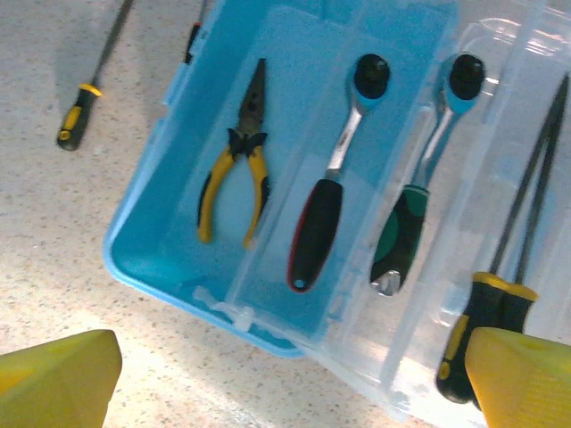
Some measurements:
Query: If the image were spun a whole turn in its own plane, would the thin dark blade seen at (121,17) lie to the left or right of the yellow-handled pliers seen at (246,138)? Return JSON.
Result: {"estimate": "left"}
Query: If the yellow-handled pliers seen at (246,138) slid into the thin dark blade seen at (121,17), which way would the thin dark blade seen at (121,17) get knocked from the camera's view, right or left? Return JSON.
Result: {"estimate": "left"}
